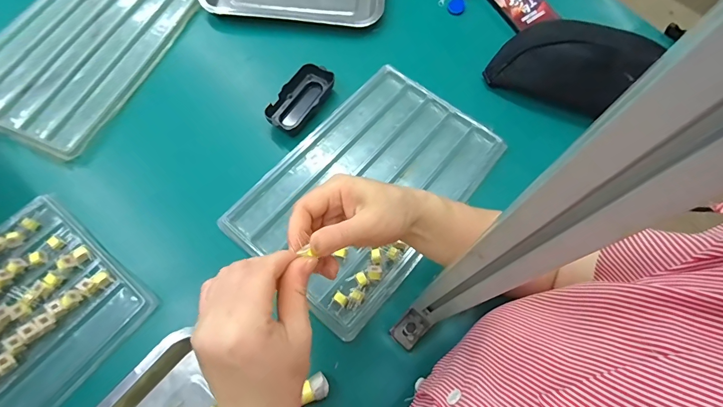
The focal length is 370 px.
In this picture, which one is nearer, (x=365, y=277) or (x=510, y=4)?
(x=365, y=277)

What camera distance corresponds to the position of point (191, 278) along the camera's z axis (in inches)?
21.49

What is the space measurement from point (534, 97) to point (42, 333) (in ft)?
2.087

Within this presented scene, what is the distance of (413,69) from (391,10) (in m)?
0.098

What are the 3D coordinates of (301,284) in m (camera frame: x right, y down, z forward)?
(-0.039, 0.053, 0.239)

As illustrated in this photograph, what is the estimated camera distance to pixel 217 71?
1.908 feet

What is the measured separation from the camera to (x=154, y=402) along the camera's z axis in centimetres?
36.8

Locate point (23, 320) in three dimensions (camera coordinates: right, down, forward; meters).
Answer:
(-0.347, 0.121, 0.380)

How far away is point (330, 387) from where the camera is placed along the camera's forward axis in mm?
377

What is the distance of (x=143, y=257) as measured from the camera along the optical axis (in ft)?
1.676

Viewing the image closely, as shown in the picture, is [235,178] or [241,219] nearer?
[241,219]

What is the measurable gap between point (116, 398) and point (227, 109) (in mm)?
423

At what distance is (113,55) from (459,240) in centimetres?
55.7

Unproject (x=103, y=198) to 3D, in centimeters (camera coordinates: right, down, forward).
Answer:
(-34.1, -0.7, 48.9)

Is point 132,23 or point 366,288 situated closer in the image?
point 366,288

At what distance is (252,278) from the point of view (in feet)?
0.730

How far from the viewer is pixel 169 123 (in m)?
0.555

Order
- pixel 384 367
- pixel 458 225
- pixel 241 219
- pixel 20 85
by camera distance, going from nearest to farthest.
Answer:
pixel 458 225
pixel 384 367
pixel 241 219
pixel 20 85

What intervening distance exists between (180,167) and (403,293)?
1.286 ft

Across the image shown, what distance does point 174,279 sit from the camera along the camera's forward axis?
530mm

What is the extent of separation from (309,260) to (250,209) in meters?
0.235

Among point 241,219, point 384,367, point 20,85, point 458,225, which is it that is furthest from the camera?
point 20,85

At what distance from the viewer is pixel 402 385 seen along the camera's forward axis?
15.53 inches
